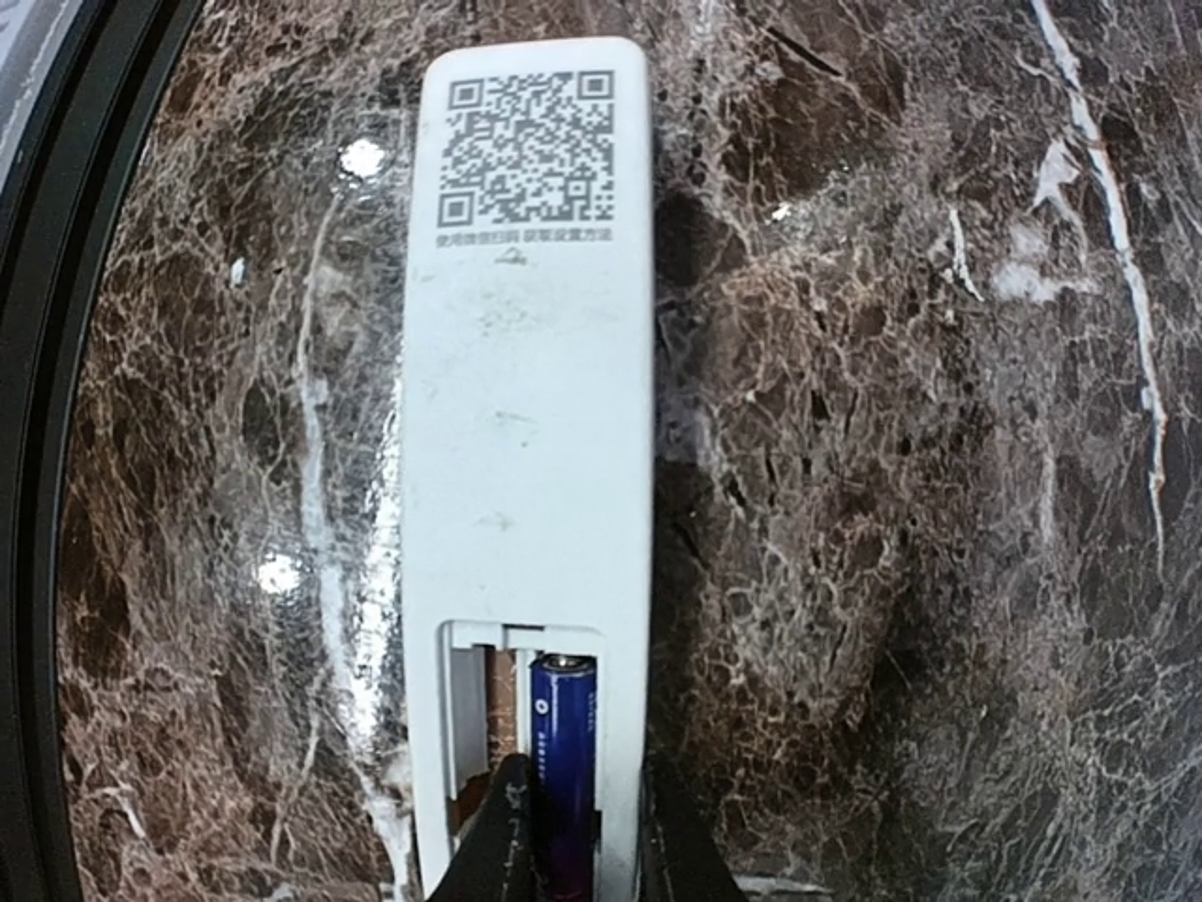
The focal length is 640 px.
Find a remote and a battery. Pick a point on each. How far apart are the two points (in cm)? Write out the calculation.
Remote: pixel (530, 376), depth ≈ 8.4 cm
Battery: pixel (560, 743), depth ≈ 8.7 cm
Difference across the image ≈ 5.2 cm
Depth difference = 8.7 - 8.4 = 0.3 cm
Total distance = √(difference across the image² + depth difference²) = √(5.2² + 0.3²) = 5.2 cm
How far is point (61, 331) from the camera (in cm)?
11.6
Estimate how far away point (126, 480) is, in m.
0.114
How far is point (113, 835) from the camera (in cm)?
11.3
